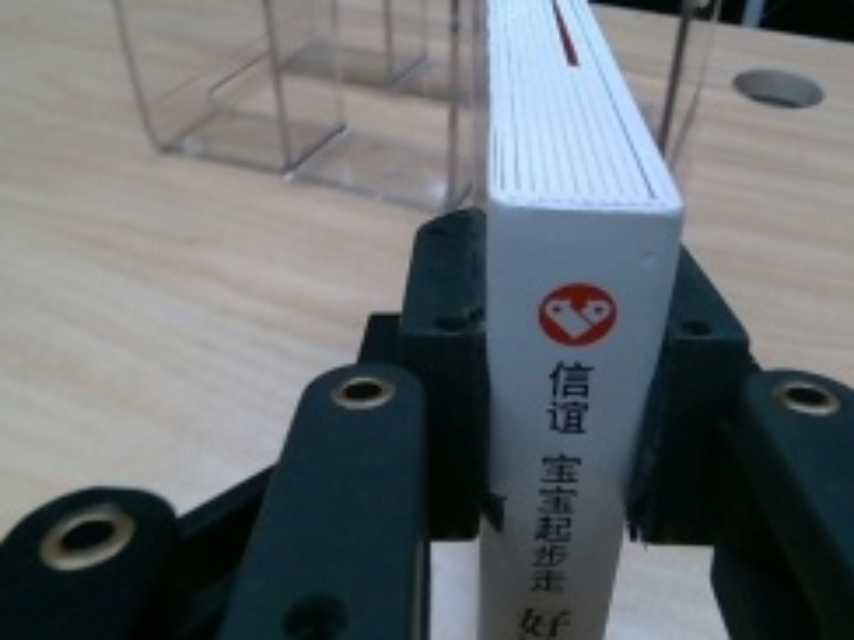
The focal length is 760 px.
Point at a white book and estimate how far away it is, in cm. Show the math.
Location: (586, 211)
Edge pixels: (489, 281), (671, 280)
Apparent span = sqrt((671 - 489)^2 + (281 - 280)^2) = 182 px
Actual span: about 1.7 cm
Depth = focal length * actual span / apparent span = 760 * 1.7 / 182 = 7.1 cm
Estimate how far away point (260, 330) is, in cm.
27.2
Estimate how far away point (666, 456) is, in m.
0.078
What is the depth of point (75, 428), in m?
0.237
